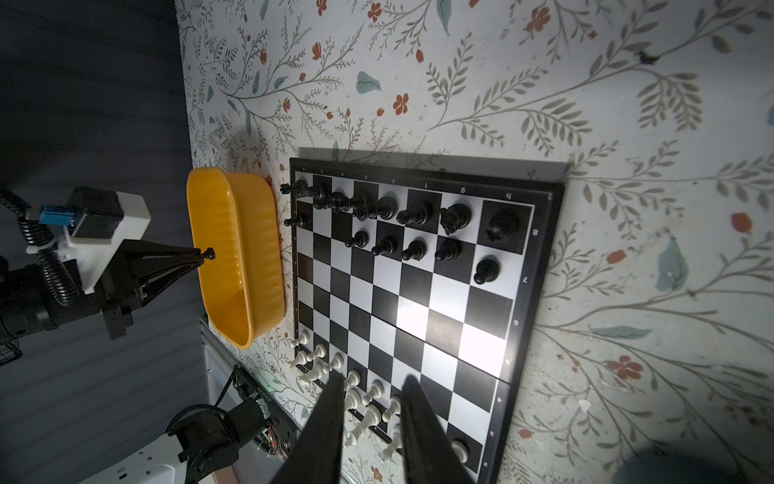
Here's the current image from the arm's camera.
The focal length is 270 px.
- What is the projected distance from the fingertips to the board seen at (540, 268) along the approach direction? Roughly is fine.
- about 0.09 m
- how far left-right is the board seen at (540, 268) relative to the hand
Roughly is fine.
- right 0.11 m
